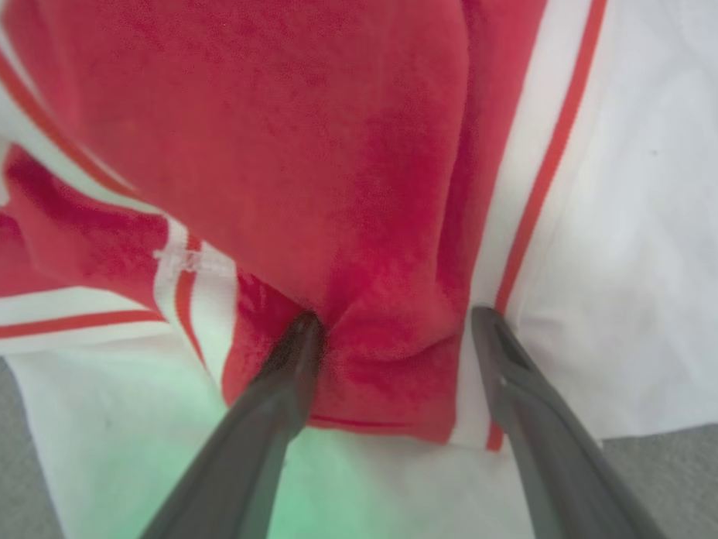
the point at x=716, y=404 depth value:
104 millimetres
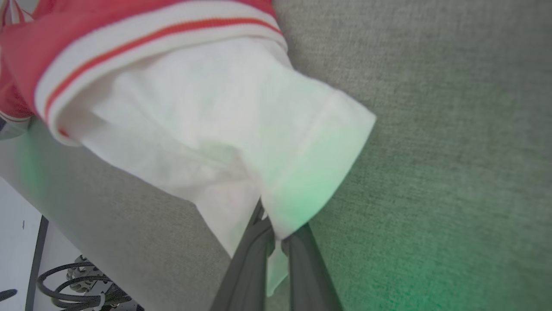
the point at x=497, y=142 depth value:
86 millimetres
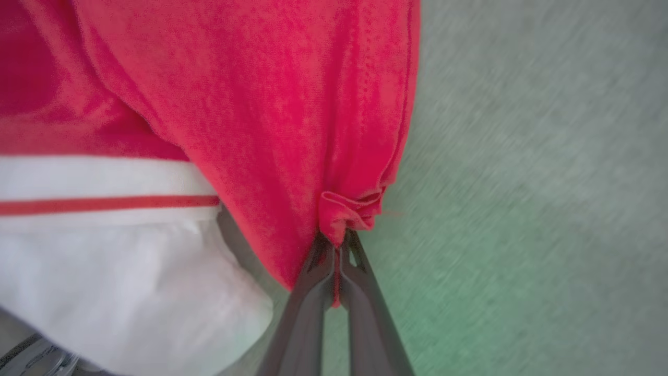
the point at x=474, y=248 depth value:
120 millimetres
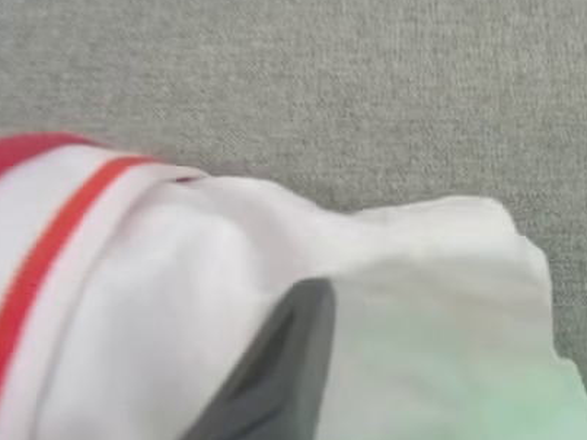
the point at x=10, y=42 depth value:
252 millimetres
